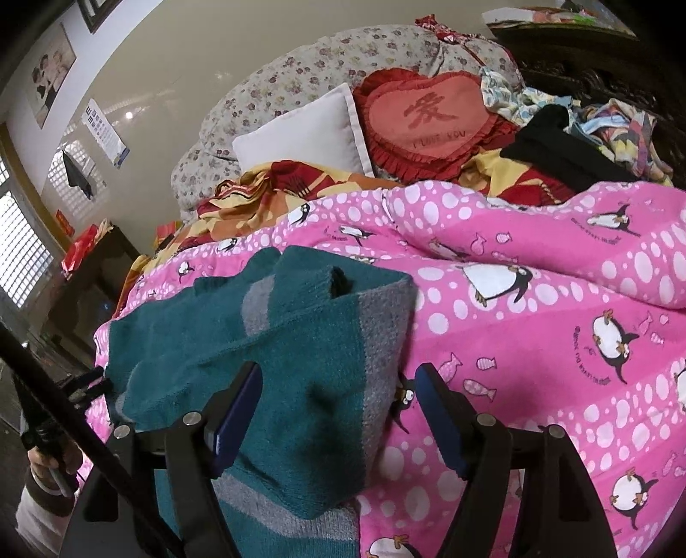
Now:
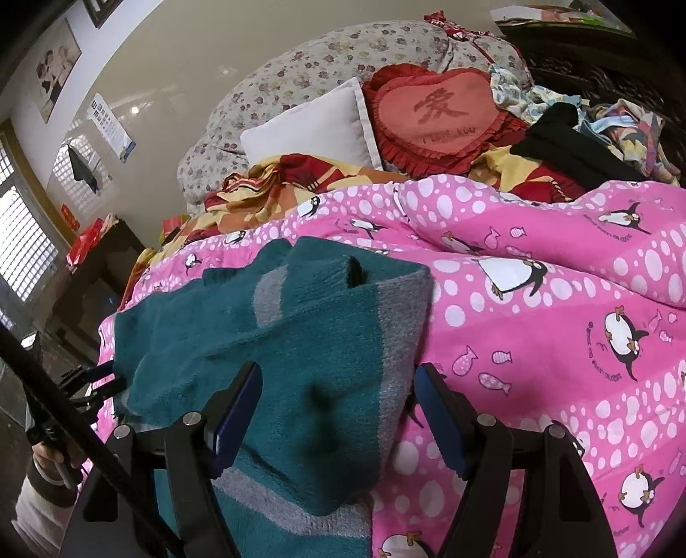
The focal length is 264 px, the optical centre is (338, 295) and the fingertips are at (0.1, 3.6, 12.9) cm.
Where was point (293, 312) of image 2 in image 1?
[279, 321]
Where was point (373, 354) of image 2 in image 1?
[355, 363]
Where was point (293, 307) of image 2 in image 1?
[279, 316]
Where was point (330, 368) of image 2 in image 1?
[314, 376]
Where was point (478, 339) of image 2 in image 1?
[462, 346]
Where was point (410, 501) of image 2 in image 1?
[396, 505]
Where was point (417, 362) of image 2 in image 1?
[401, 368]
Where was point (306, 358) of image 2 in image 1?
[292, 366]
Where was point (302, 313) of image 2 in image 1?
[287, 323]
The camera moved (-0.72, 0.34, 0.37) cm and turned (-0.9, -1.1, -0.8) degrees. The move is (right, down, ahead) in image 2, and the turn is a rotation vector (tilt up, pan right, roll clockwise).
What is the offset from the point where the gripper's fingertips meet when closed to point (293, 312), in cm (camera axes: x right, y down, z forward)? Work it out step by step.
Same point in image 1: (279, 321)
Lens distortion: small
Without the rotation = (279, 321) rotated by (0.9, 1.1, 0.8) degrees = (284, 316)
Shift in x = 284 - 293 = -9 px, too small to triangulate
Depth ≈ 16.4 cm
Right of the camera = (x - centre x) * depth / focal length = (293 - 338) * 16.4 / 264 = -2.8 cm
Down from the camera = (y - centre y) * depth / focal length = (312 - 295) * 16.4 / 264 = 1.1 cm
Offset = (right, down, depth) - fingertips = (-2.8, 1.1, 16.4) - (0.1, 3.6, 12.9) = (-2.9, -2.5, 3.5) cm
Is that point where the fingertips would close? no
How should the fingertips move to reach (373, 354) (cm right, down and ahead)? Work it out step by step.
Same point in image 1: (355, 363)
Lens distortion: small
Without the rotation = (355, 363) rotated by (0.9, 1.1, 0.8) degrees = (359, 359)
Shift in x = 359 - 373 = -14 px
Pixels from centre = 359 - 338 = 21 px
Depth = (focal length * move right - pixels from centre * move ahead) / shift = (264 * (-0.72) - 21 * 0.37) / (-14) = (-190.08 - 7.77) / (-14) = -197.85 / (-14) = 14.1 cm
Right of the camera = (x - centre x) * depth / focal length = (373 - 338) * 14.1 / 264 = 1.9 cm
Down from the camera = (y - centre y) * depth / focal length = (354 - 295) * 14.1 / 264 = 3.2 cm
Offset = (right, down, depth) - fingertips = (1.9, 3.2, 14.1) - (0.1, 3.6, 12.9) = (1.8, -0.4, 1.2) cm
Is that point where the fingertips would close? maybe
